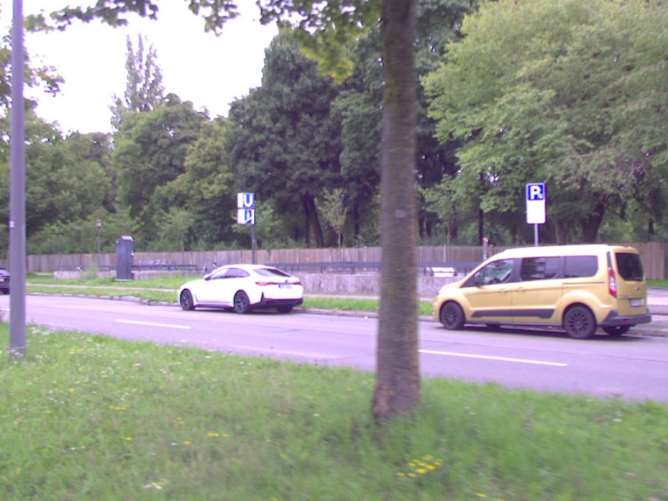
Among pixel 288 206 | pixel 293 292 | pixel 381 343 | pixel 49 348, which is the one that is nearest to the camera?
pixel 49 348

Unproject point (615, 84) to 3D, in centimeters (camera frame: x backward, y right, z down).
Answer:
(-3016, 1218, -698)

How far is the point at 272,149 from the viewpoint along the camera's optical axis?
51.8 m

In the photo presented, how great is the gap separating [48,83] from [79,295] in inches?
838

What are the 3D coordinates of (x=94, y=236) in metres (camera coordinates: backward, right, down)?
(-72.59, -23.44, -1.33)

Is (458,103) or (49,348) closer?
(49,348)

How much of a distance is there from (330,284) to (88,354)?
17570mm

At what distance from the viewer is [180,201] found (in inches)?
2582

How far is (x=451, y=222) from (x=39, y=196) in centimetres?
2868

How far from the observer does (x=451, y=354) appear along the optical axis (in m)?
11.1

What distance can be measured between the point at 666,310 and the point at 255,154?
38714 millimetres

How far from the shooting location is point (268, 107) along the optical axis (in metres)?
52.5

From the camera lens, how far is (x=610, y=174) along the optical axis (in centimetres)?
2485

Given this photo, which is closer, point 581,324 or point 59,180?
point 581,324

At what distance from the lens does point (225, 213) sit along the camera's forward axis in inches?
2405

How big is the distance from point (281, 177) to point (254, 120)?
445 cm

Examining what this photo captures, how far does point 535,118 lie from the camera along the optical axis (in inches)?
1196

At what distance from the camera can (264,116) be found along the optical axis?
52306mm

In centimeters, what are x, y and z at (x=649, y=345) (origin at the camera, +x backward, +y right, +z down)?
(-1232, 557, 163)

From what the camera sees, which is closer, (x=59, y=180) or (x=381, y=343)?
(x=381, y=343)

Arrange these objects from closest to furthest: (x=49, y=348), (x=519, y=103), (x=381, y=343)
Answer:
(x=49, y=348) < (x=381, y=343) < (x=519, y=103)

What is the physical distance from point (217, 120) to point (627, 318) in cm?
6346

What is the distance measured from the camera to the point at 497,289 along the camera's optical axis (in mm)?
14936
